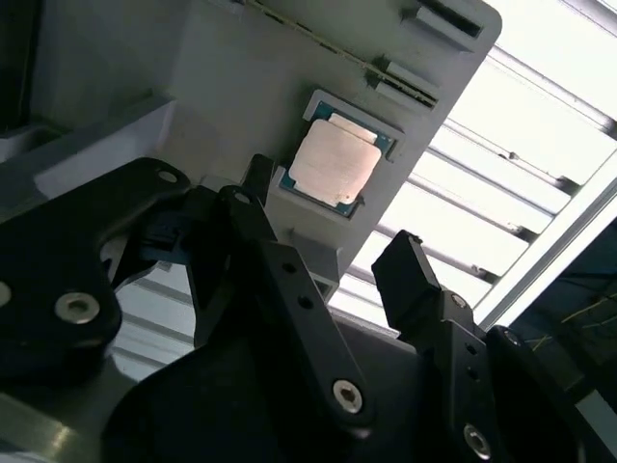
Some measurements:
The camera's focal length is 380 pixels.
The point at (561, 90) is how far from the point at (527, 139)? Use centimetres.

Approx. 3.1cm.

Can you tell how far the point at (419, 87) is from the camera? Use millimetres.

Approx. 191mm.

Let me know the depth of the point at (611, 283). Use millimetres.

Approx. 1238mm.

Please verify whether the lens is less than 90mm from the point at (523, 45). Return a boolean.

False

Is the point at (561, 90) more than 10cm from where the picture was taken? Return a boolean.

True

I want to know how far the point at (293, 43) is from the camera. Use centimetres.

Approx. 20.0cm.

